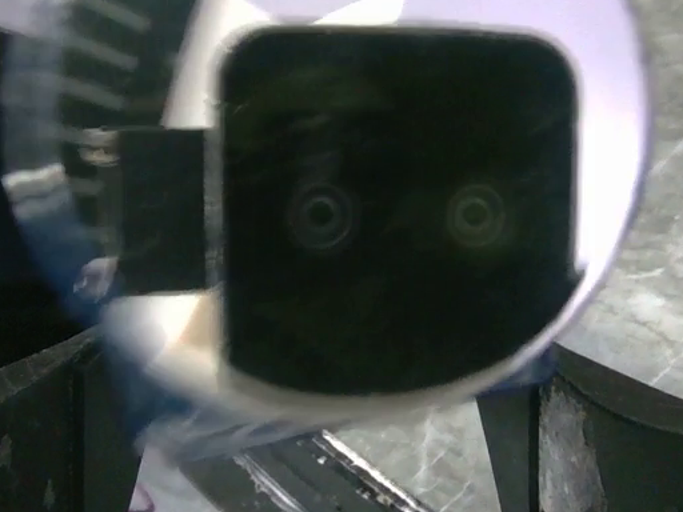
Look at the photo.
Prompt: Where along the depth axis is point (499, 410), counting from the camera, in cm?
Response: roughly 12 cm

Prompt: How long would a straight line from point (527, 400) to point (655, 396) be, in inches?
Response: roughly 1 in

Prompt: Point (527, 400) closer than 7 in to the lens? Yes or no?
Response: yes

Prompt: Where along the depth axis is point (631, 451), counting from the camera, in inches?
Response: roughly 3 in

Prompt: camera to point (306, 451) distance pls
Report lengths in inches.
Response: roughly 17 in

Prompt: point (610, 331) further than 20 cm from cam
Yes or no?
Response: yes

